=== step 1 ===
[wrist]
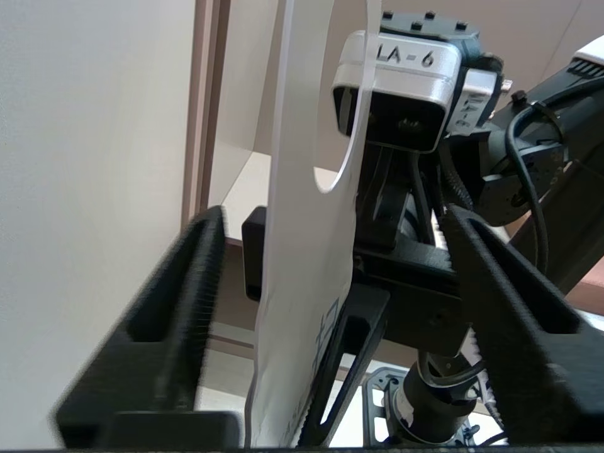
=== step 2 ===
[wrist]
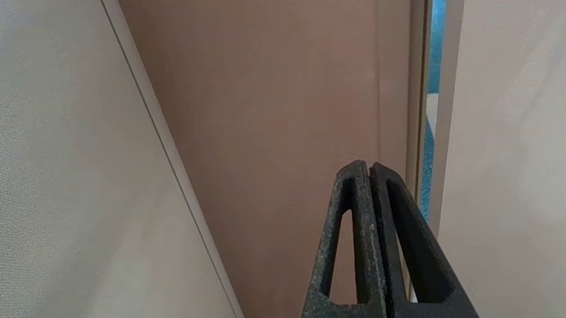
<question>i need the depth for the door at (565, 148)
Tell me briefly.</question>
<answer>Looks like 0.433m.</answer>
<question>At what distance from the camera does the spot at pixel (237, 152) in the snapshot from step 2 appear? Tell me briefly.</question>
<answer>The spot at pixel (237, 152) in the snapshot from step 2 sits about 0.635m away.</answer>
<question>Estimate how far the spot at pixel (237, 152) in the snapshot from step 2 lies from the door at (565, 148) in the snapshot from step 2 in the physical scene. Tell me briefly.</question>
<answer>About 0.422m apart.</answer>
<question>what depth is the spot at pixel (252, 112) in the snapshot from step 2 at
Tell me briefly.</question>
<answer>0.595m from the camera.</answer>
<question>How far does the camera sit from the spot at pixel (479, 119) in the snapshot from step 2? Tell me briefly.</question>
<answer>Roughly 0.417m.</answer>
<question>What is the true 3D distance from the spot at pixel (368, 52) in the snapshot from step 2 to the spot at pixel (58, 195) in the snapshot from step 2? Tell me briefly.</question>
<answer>I get 0.376m.</answer>
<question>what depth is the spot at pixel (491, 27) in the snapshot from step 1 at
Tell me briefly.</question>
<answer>The depth is 0.947m.</answer>
